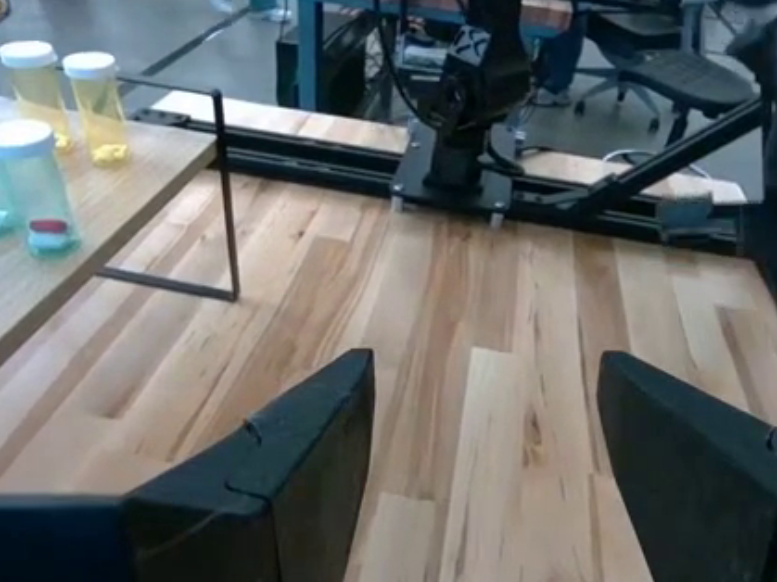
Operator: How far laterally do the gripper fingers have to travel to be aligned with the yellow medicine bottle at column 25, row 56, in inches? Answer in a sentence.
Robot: Measured sideways from the fingers, the position of the yellow medicine bottle at column 25, row 56 is 9.7 inches left.
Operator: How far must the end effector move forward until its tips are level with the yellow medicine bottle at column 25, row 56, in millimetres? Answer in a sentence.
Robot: Along the gripper's pointing direction, the yellow medicine bottle at column 25, row 56 lies ahead of the fingertips by 257 millimetres.
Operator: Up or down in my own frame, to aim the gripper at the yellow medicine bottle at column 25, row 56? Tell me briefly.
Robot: It's up.
